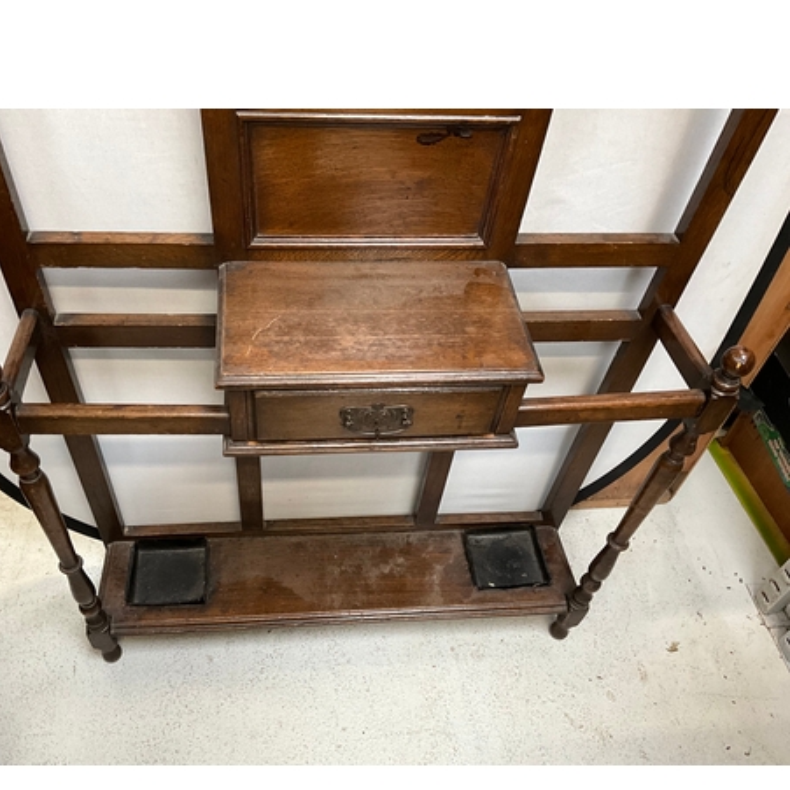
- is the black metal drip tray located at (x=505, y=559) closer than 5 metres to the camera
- Yes.
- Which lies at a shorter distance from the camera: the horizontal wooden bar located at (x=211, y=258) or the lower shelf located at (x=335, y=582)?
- The horizontal wooden bar.
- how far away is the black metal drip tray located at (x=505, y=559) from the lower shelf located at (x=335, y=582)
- 0.33 metres.
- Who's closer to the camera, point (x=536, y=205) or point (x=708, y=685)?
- Point (x=536, y=205).
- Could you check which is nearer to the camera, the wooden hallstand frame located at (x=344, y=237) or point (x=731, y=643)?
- The wooden hallstand frame located at (x=344, y=237).
